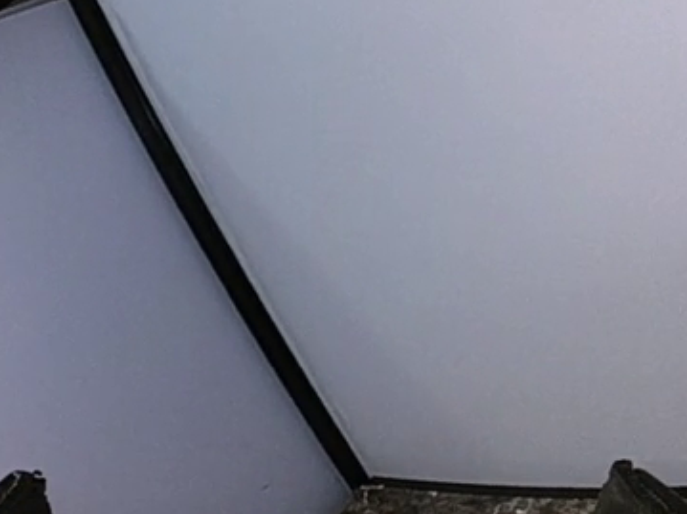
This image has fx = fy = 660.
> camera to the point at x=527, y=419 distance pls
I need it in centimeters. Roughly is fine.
around 84 centimeters
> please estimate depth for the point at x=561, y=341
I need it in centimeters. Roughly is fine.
around 74 centimeters
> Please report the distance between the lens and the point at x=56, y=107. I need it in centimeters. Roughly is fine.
around 85 centimeters
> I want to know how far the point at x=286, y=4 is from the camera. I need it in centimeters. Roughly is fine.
around 71 centimeters
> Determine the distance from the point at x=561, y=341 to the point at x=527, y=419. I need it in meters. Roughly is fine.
around 0.15 meters
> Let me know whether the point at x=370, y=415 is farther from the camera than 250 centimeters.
no
